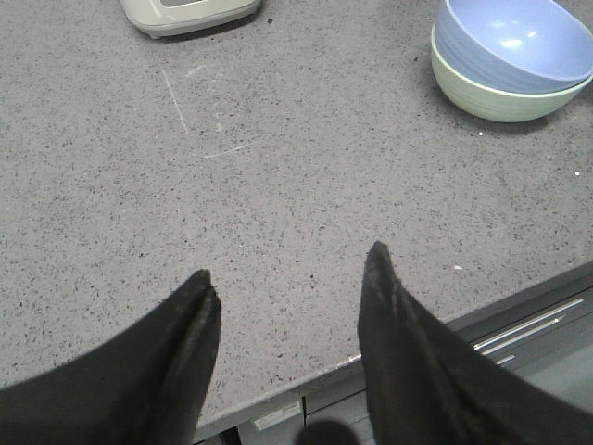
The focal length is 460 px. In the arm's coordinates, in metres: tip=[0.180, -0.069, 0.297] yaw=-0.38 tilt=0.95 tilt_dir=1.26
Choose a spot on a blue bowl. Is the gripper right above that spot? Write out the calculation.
Blue bowl: pixel (525, 46)
Spot straight below the gripper: (315, 435)
Error right in the image: about 0.194 m
Error up in the image: about 0.315 m
Image right, in the arm's axes = (cos(yaw), sin(yaw)) = (cos(-0.38), sin(-0.38)) = (0.929, -0.371)
Image up, in the arm's axes = (-sin(yaw), cos(yaw)) = (0.371, 0.929)
Move = error right * image right + error up * image up = 0.194 * (0.929, -0.371) + 0.315 * (0.371, 0.929) = (0.297, 0.221) m
Target = tip + move = (0.180, -0.069) + (0.297, 0.221) = (0.477, 0.152) m
Distance to move = sqrt(0.297^2 + 0.221^2) = 0.370 m
Lined up (within 0.02 m)? 0.370 >= 0.02, so no
